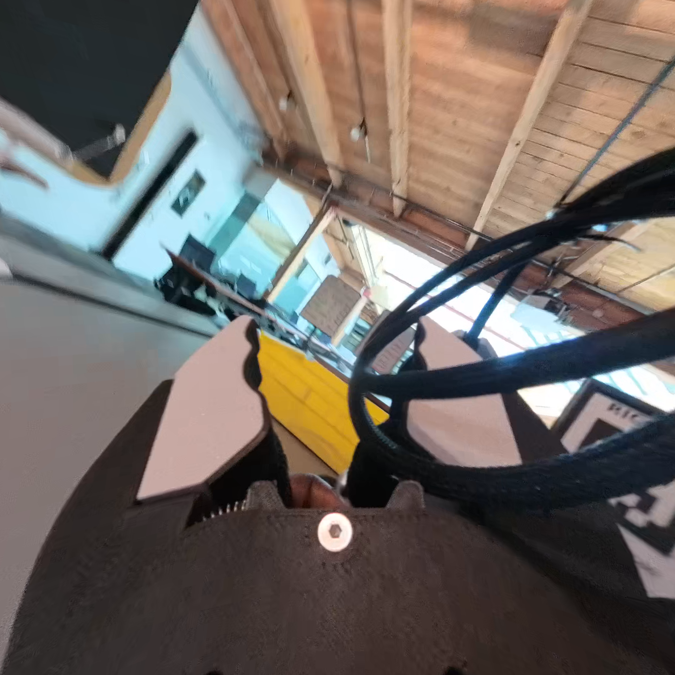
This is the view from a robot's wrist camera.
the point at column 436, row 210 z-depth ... 14.1 feet
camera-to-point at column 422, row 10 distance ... 7.4 feet
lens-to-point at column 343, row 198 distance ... 16.1 feet
